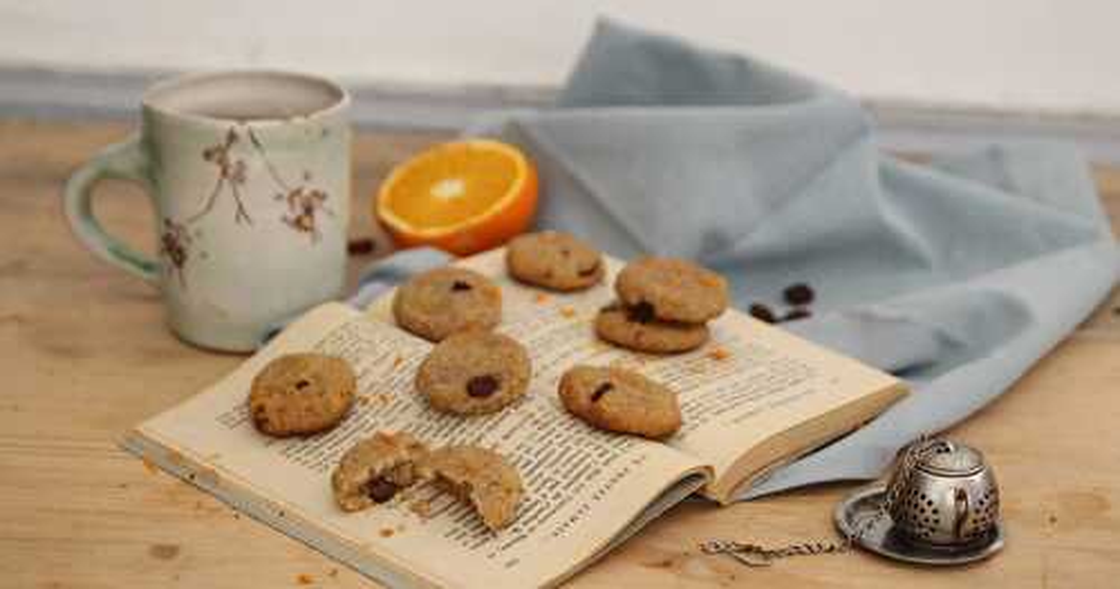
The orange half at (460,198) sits 1.150 metres from the camera.
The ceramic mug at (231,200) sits 1.032 metres from the camera.
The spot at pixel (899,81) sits 1.339 metres from the camera.
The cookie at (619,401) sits 0.949 metres from the camera.
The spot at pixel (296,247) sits 1.050 metres from the camera.
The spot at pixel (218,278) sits 1.046 metres from the camera.
